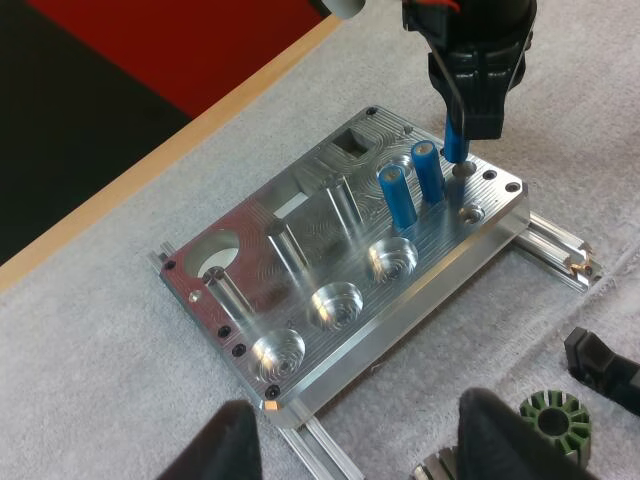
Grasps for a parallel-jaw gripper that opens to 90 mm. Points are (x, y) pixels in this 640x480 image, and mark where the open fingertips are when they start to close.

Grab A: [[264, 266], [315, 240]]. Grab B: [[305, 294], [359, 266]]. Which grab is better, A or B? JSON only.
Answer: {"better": "A", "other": "misses"}

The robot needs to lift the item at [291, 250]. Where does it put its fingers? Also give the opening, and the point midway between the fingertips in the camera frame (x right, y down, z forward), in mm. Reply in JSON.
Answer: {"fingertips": [[267, 267], [313, 242]], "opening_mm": 38, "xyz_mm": [-30, 3, 434]}

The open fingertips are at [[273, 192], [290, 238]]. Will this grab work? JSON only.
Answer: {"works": false, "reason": "misses"}

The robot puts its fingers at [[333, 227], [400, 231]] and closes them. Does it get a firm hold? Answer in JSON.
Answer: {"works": false, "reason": "slips"}

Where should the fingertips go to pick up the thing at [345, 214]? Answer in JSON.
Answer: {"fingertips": [[321, 211], [370, 208]]}

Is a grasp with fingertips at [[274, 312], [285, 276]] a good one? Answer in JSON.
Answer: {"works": false, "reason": "misses"}

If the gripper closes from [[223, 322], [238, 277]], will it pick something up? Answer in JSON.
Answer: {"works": true}

